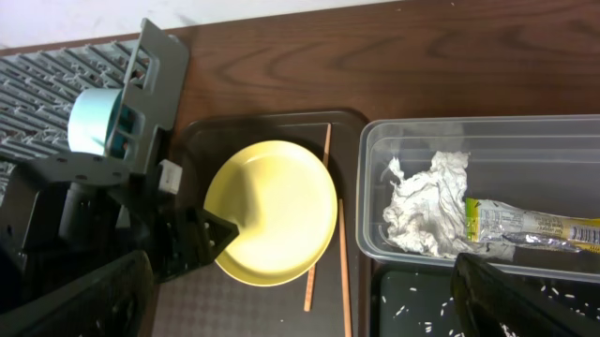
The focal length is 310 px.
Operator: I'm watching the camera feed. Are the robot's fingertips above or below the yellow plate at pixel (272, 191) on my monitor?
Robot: below
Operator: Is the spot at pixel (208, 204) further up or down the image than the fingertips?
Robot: up
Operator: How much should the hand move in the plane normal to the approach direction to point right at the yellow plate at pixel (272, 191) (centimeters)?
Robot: left: 3.6, then down: 13.1
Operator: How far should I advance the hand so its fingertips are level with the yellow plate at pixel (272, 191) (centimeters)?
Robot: 29.1
